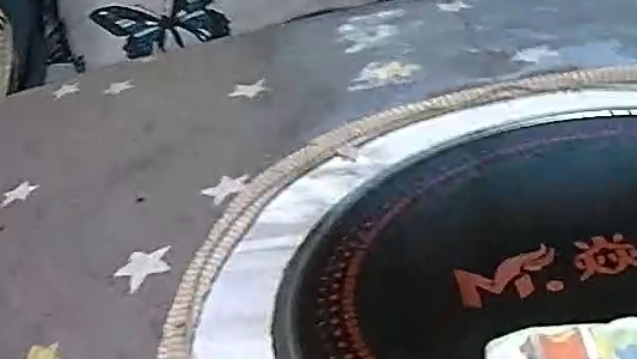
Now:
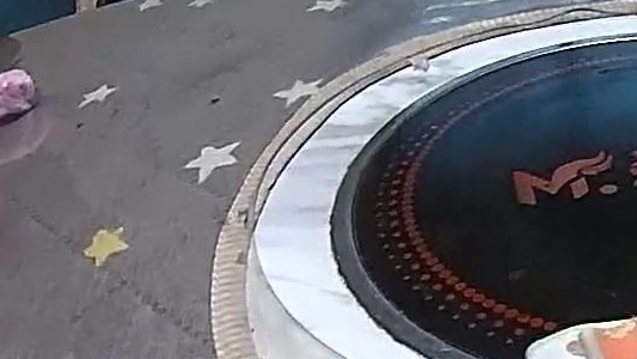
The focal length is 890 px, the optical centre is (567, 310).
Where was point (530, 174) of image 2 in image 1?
[472, 272]
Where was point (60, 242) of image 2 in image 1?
out of view
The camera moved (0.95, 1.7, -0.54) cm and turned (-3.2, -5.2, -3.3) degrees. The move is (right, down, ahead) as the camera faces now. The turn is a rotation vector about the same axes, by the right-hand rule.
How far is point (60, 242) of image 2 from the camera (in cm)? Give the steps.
Match in image 1: out of view, so can't triangulate
Depth by eye: about 29.9 cm
